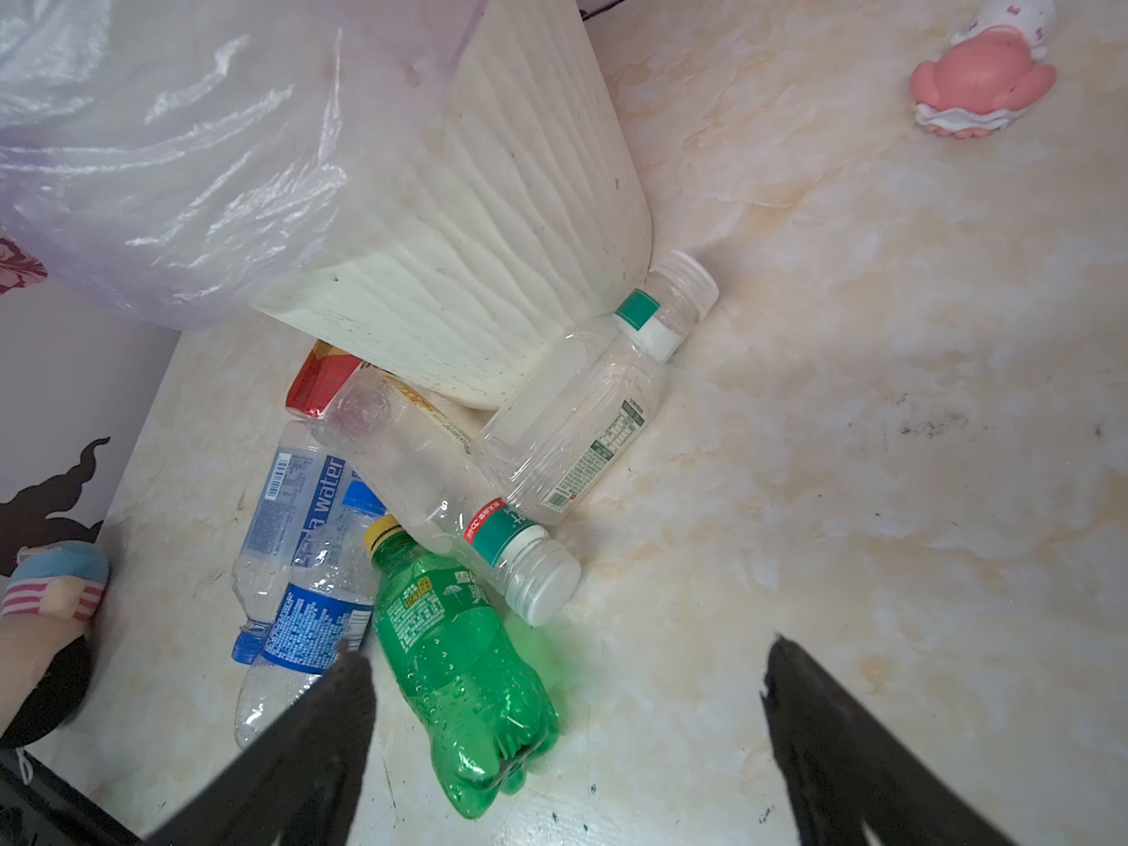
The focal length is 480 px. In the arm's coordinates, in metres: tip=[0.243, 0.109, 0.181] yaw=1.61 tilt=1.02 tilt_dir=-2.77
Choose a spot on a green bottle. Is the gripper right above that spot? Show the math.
Green bottle: at (475, 695)
Going straight down, the gripper lands at: (742, 673)
Gap right in the image ≈ -0.119 m
Gap up in the image ≈ -0.010 m
Image right, in the arm's axes = (cos(yaw), sin(yaw)) = (cos(1.61), sin(1.61)) = (-0.039, 0.999)
Image up, in the arm's axes = (-sin(yaw), cos(yaw)) = (-0.999, -0.039)
Move = gap right × image right + gap up × image up = -0.119 × (-0.039, 0.999) + (-0.010) × (-0.999, -0.039) = (0.015, -0.118) m
Goal = tip + move = (0.243, 0.109) + (0.015, -0.118) = (0.258, -0.009) m
Length of the move = √(0.015² + (-0.118)²) = 0.119 m
Lined up (within 0.02 m)? 0.119 ≥ 0.02, so no
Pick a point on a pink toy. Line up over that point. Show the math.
Pink toy: at (970, 92)
Going straight down, the gripper lands at: (742, 673)
Gap right in the image ≈ 0.161 m
Gap up in the image ≈ 0.251 m
Image right, in the arm's axes = (cos(yaw), sin(yaw)) = (cos(1.61), sin(1.61)) = (-0.039, 0.999)
Image up, in the arm's axes = (-sin(yaw), cos(yaw)) = (-0.999, -0.039)
Move = gap right × image right + gap up × image up = 0.161 × (-0.039, 0.999) + 0.251 × (-0.999, -0.039) = (-0.257, 0.151) m
Goal = tip + move = (0.243, 0.109) + (-0.257, 0.151) = (-0.014, 0.260) m
Length of the move = √((-0.257)² + 0.151²) = 0.298 m
Lined up before the move (within 0.02 m)? 0.298 ≥ 0.02, so no
